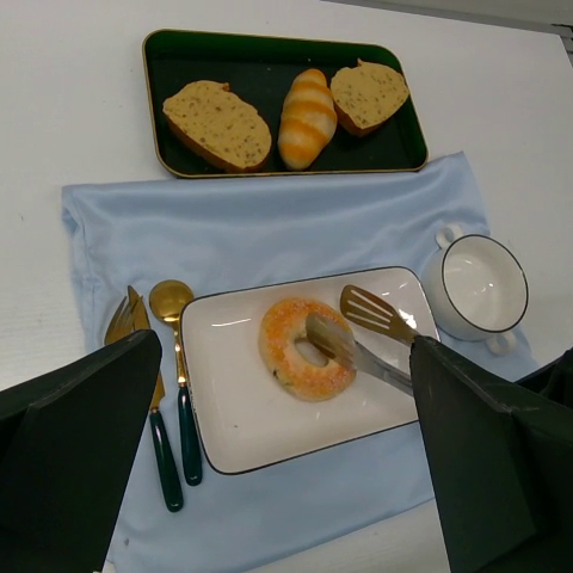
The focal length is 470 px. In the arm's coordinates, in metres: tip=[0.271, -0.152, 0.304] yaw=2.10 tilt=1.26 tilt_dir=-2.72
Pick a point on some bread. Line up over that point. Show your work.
Bread: pixel (307, 346)
Where the gripper would land: (190, 419)
Offset right in the picture ~ 0.095 m
Offset up in the picture ~ 0.066 m
Picture right, in the arm's axes = (cos(yaw), sin(yaw)) = (cos(2.10), sin(2.10)) = (-0.505, 0.863)
Picture up, in the arm's axes = (-sin(yaw), cos(yaw)) = (-0.863, -0.505)
Move = offset right * picture right + offset up * picture up = 0.095 * (-0.505, 0.863) + 0.066 * (-0.863, -0.505) = (-0.105, 0.049) m
Goal = tip + move = (0.271, -0.152) + (-0.105, 0.049) = (0.166, -0.103) m
Distance to move = sqrt((-0.105)**2 + 0.049**2) = 0.116 m
Lined up already (within 0.02 m)? 0.116 >= 0.02, so no
